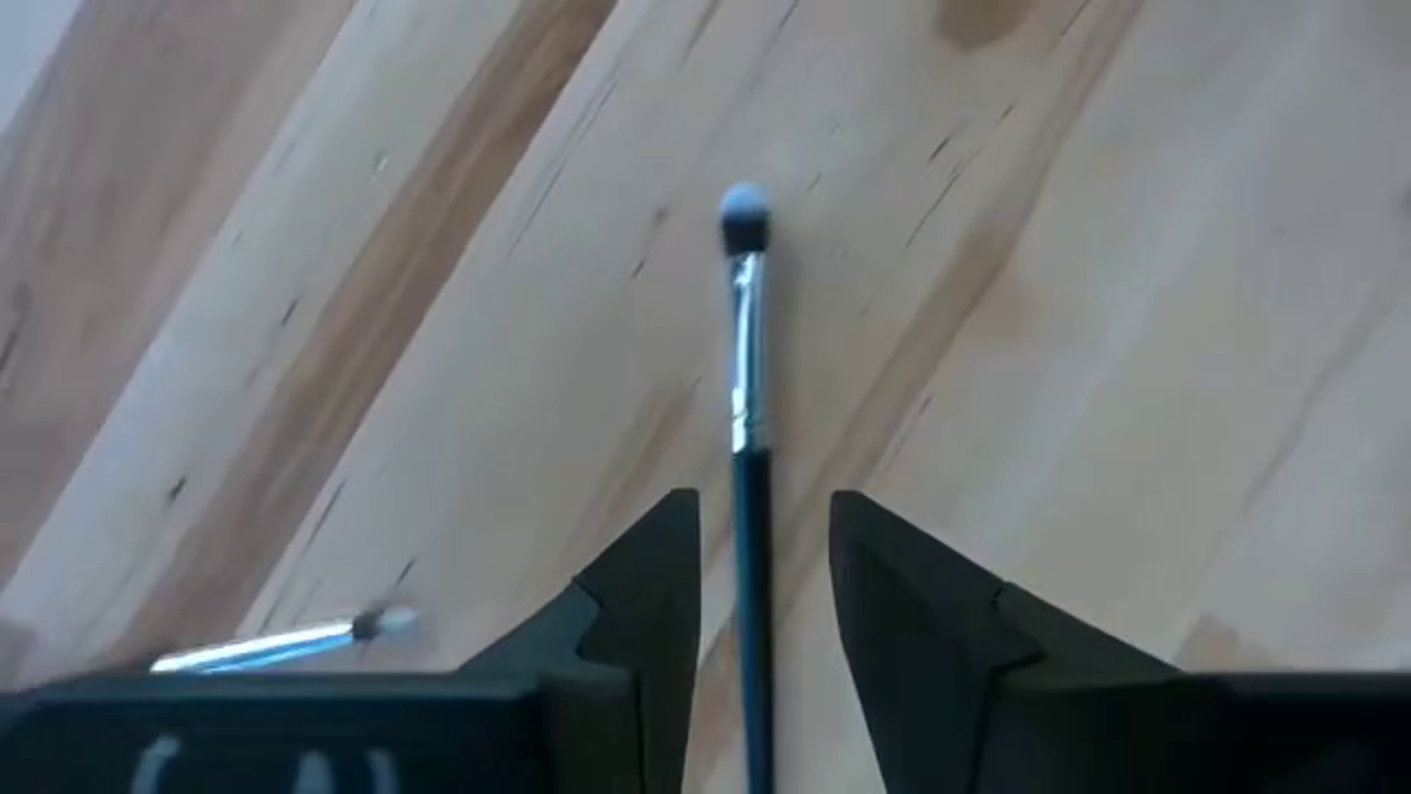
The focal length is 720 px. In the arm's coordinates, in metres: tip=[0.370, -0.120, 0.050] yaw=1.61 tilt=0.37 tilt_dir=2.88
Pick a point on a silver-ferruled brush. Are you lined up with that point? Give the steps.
Silver-ferruled brush: pixel (750, 398)
Spot straight below the gripper: (736, 495)
Offset right in the image ≈ 0.003 m
Offset up in the image ≈ 0.021 m
Image right, in the arm's axes = (cos(yaw), sin(yaw)) = (cos(1.61), sin(1.61)) = (-0.039, 0.999)
Image up, in the arm's axes = (-sin(yaw), cos(yaw)) = (-0.999, -0.039)
Move = offset right · image right + offset up · image up = 0.003 · (-0.039, 0.999) + 0.021 · (-0.999, -0.039) = (-0.021, 0.002) m
Goal = tip + move = (0.370, -0.120) + (-0.021, 0.002) = (0.349, -0.118) m
Distance to move = √((-0.021)² + 0.002²) = 0.021 m
Lined up (within 0.02 m)? 0.021 ≥ 0.02, so no
